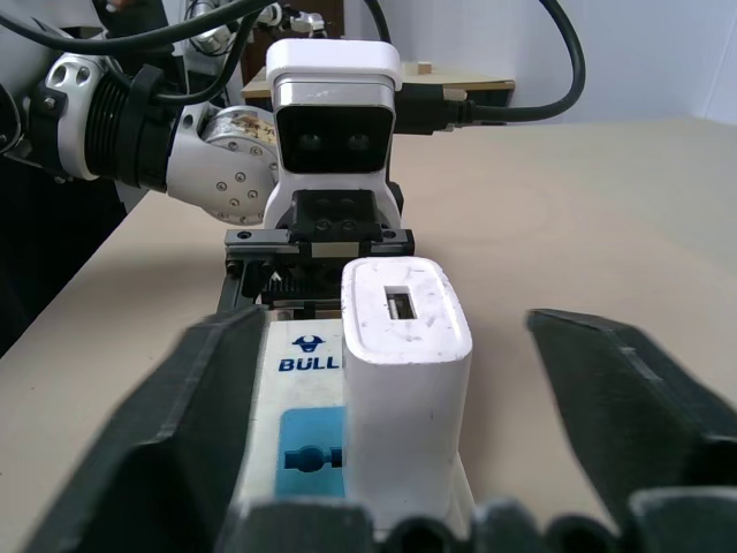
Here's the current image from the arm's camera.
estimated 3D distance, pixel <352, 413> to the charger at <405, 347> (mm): 17
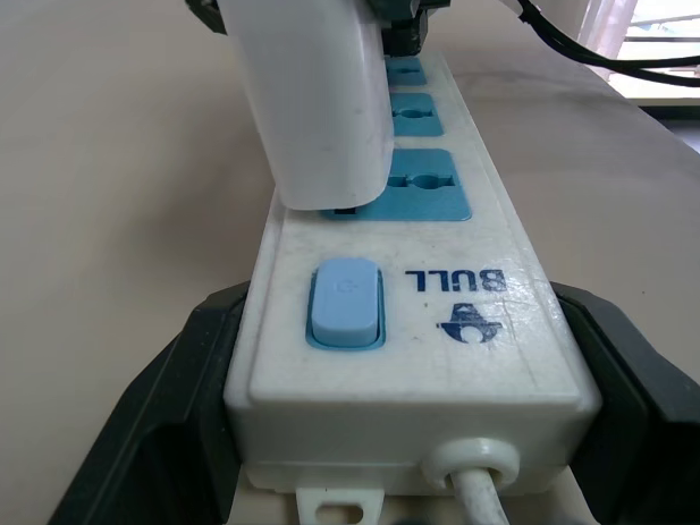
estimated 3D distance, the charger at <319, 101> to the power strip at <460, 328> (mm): 43
